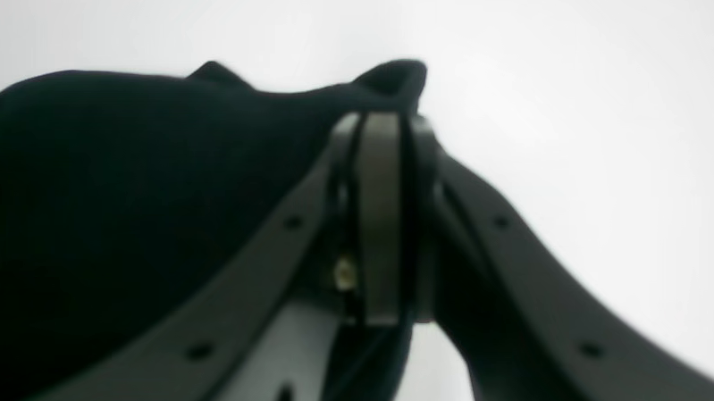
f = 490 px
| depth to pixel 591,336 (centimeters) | 6 |
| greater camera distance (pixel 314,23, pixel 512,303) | pixel 314,23 |
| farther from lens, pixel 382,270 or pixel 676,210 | pixel 676,210 |
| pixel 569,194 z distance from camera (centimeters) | 28 |
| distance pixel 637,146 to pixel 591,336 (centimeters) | 28 |
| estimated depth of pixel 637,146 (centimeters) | 29 |
